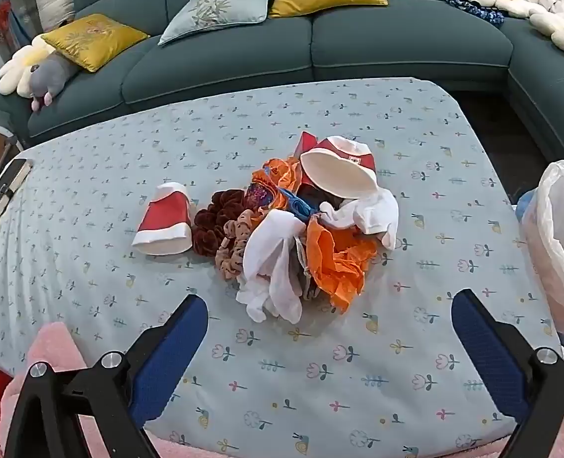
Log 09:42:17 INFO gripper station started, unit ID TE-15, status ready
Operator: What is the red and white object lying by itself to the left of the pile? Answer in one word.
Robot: Cup
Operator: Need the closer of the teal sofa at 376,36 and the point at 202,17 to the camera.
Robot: The teal sofa at 376,36.
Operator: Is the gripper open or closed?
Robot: The gripper is open, with its two fingers wide apart.
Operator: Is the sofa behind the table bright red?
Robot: No, the sofa is a dark teal color.
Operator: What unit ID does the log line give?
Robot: The unit ID is TE-15.
